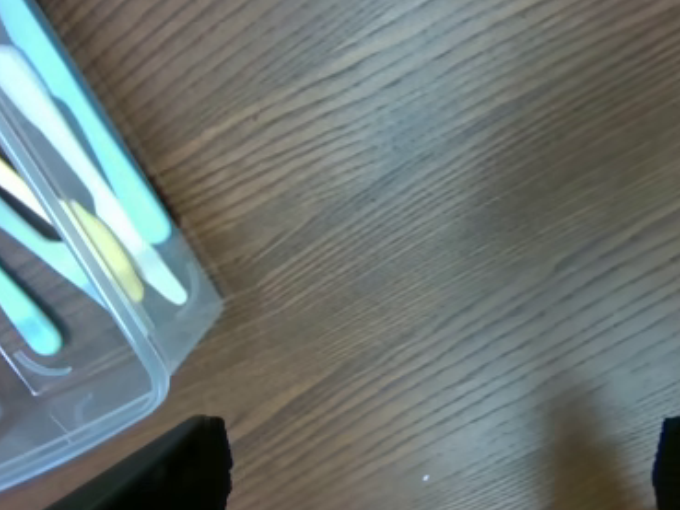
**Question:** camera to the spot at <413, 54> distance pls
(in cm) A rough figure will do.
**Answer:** 32 cm, roughly.

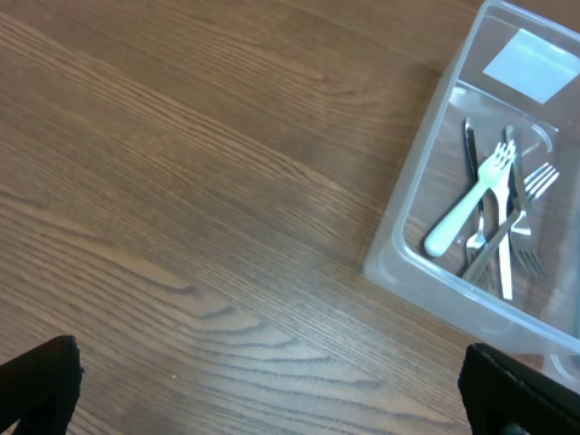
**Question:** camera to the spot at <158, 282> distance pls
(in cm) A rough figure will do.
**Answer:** 33 cm, roughly.

